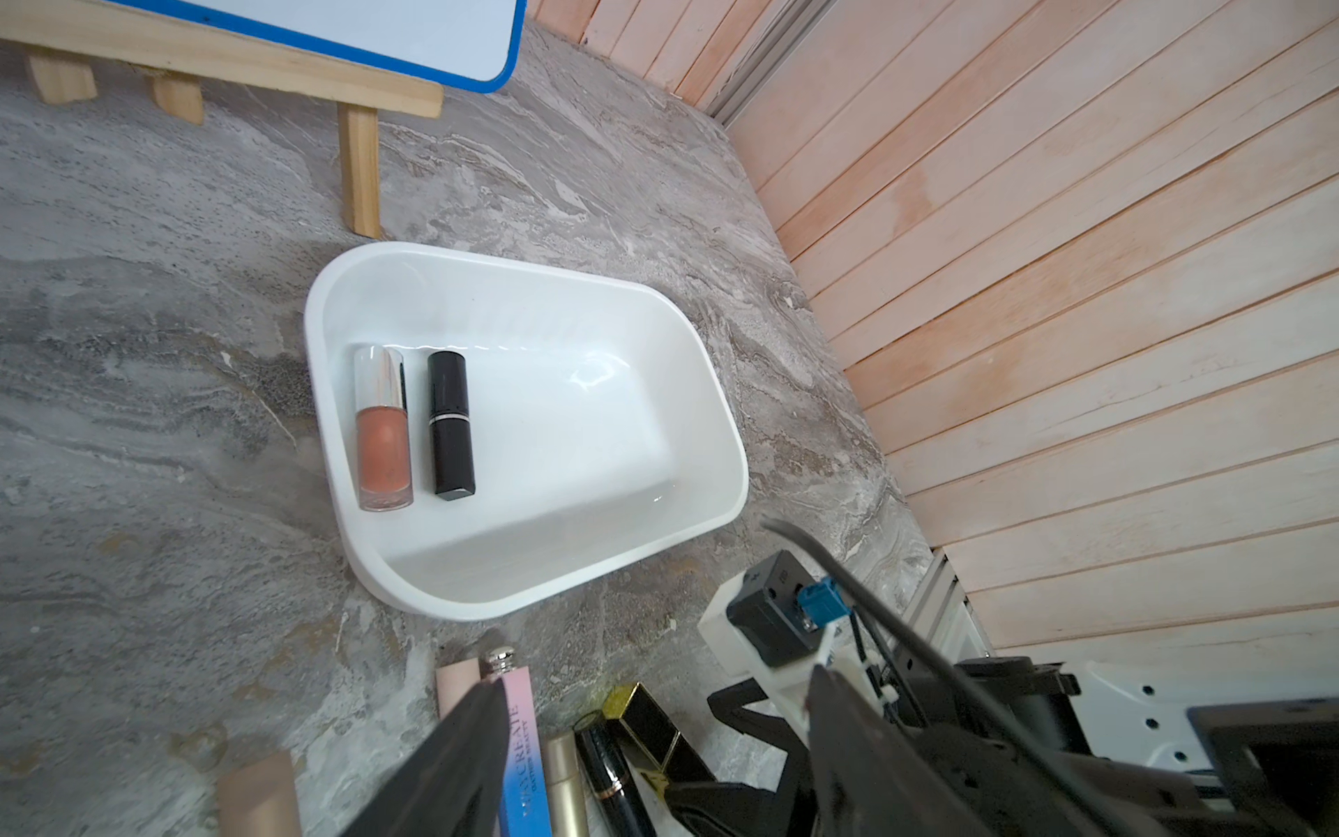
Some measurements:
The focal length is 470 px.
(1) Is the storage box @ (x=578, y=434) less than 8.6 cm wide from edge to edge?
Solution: no
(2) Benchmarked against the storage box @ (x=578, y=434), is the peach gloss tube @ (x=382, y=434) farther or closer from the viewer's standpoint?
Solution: closer
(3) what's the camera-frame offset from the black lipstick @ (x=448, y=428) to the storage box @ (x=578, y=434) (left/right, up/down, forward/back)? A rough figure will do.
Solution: right: 5 cm; down: 0 cm; forward: 8 cm
